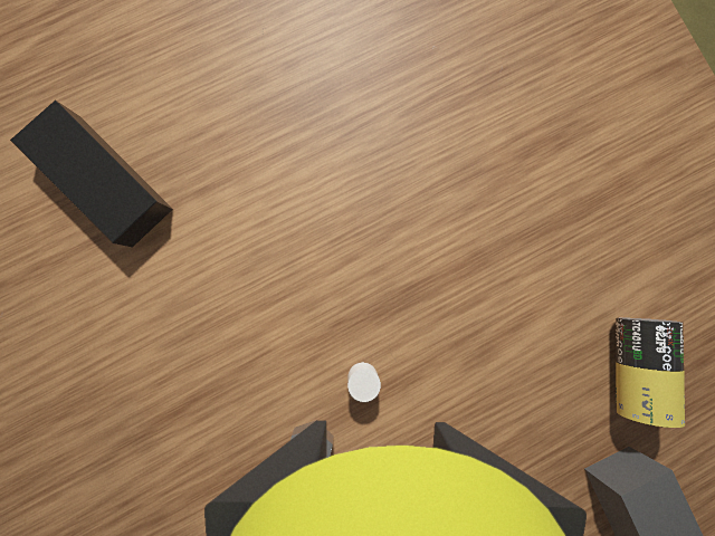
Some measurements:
camera-to-battery at (650, 371) distance	210 mm
distant one of the block at (641, 496), pixel (98, 134)	Pixel (98, 134)
dist the battery at (650, 371) to the block at (641, 496)	71 mm
pixel (541, 141) to the cap at (363, 382) dist	204 mm
the cap at (363, 382) distance to camera	213 mm
